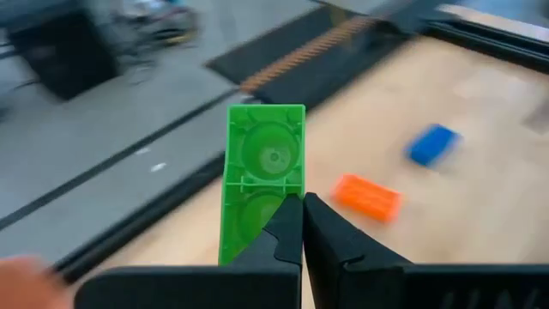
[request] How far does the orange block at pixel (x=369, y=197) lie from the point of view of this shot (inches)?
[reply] 12.1in
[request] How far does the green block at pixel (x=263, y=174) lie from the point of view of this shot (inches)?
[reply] 4.3in
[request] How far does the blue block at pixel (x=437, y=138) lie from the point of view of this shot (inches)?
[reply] 14.1in
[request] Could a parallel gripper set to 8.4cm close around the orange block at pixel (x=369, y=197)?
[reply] Yes
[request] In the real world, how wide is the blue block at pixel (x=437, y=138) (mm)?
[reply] 36mm
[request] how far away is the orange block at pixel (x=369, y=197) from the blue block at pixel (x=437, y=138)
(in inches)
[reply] 5.4in
